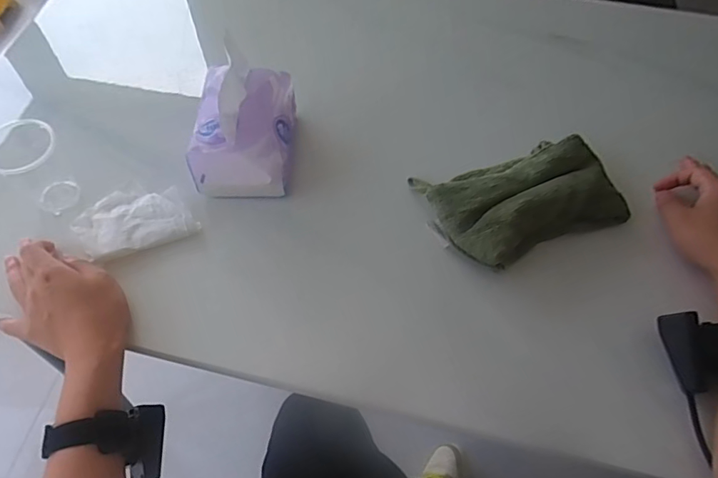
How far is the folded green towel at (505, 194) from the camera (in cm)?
50.2
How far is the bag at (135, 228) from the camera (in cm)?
51.1
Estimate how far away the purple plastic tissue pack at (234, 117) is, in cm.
51.5
